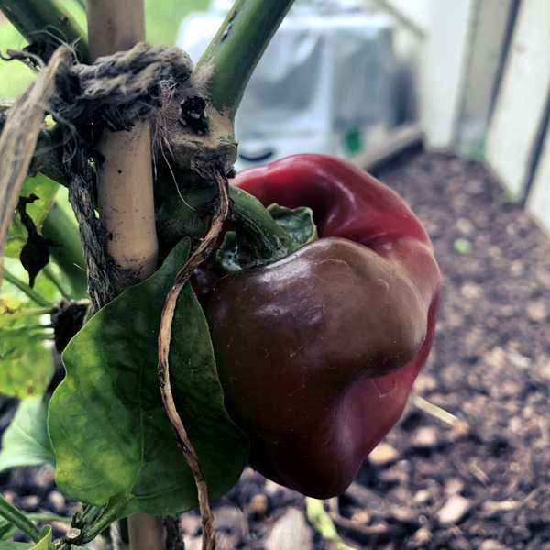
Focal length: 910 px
the ripening bell pepper at <325, 325> width (real) = 58mm.
grip width for the large pepper leaf at <134, 412> = 42mm.
distance camera to the large pepper leaf at <134, 412> = 224mm.
the large pepper leaf at <134, 412> end-to-end length = 66mm.
